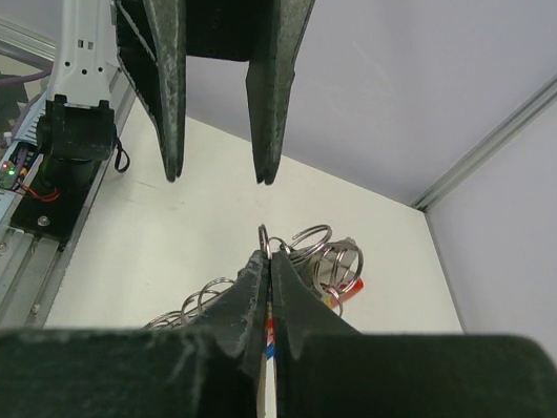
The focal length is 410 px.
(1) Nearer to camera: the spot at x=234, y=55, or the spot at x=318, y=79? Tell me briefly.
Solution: That's the spot at x=234, y=55.
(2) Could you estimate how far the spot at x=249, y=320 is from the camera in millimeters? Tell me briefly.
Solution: The spot at x=249, y=320 sits about 84 mm away.
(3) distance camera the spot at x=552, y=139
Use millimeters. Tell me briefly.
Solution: I'd estimate 783 mm.
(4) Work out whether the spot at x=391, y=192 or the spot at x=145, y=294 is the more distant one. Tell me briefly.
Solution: the spot at x=391, y=192
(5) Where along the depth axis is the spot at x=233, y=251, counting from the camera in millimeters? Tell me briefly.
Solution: 638 mm, roughly.
